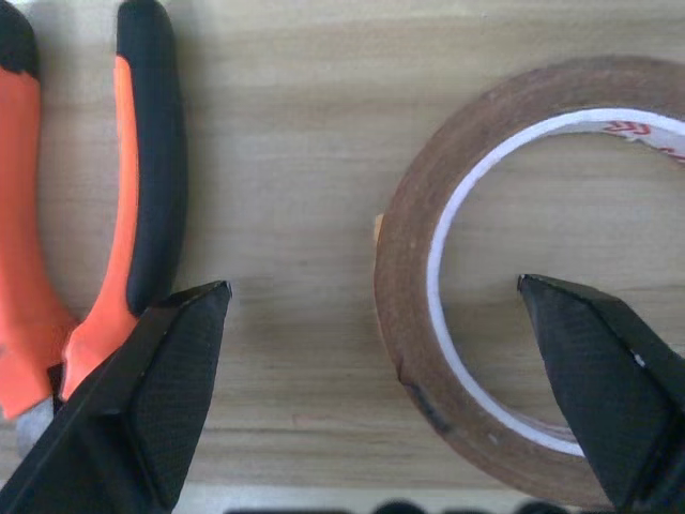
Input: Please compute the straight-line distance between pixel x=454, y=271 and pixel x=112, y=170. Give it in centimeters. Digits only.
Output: 9.5
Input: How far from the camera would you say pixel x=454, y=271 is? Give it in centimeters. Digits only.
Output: 10.8
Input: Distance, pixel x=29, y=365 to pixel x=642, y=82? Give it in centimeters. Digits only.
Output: 16.2
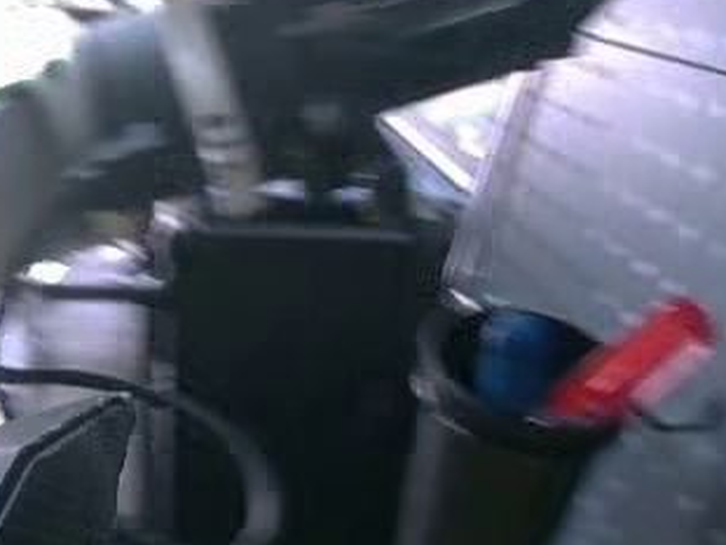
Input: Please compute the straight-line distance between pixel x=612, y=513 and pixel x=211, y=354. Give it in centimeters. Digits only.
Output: 48.3
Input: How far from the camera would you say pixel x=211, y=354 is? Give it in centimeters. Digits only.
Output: 84.4
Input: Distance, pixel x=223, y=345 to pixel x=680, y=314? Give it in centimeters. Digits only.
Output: 55.6
